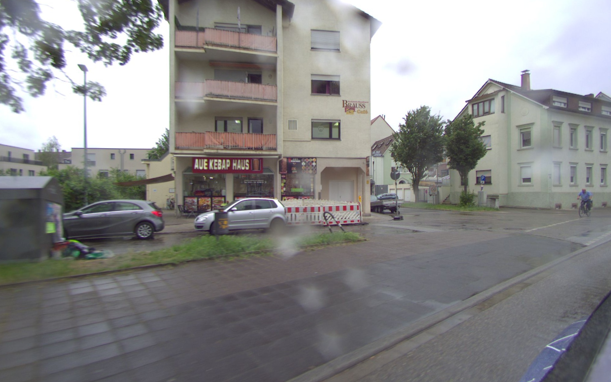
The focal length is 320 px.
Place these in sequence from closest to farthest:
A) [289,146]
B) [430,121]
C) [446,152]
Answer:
[289,146], [446,152], [430,121]

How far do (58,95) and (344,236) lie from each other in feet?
23.3

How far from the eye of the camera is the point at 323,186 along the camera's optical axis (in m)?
22.0

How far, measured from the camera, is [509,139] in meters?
32.0

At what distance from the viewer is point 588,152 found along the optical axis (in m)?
31.2

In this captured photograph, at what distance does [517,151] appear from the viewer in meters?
31.5

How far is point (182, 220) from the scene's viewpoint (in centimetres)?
1695

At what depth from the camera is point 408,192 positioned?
49.4m

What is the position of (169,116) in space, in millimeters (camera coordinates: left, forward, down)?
(7599, 17576, -3974)

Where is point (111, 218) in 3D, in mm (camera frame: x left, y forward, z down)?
(6849, 11125, 925)

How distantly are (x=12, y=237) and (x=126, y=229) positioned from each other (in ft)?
18.0

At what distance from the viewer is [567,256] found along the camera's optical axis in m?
7.25

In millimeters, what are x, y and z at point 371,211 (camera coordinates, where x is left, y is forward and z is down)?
(-5280, 25474, 1537)

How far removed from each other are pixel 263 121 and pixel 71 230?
11.8 meters

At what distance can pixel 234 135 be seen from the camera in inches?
708

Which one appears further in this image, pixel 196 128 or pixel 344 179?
pixel 344 179

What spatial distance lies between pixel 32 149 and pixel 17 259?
7358 cm

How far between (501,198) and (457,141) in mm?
8144

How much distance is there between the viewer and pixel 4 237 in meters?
5.88

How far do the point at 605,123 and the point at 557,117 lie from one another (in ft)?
26.4

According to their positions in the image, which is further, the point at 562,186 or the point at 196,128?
the point at 562,186

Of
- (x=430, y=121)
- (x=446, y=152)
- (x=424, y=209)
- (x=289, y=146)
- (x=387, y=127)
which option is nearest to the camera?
(x=289, y=146)

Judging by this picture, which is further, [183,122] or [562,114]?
[562,114]
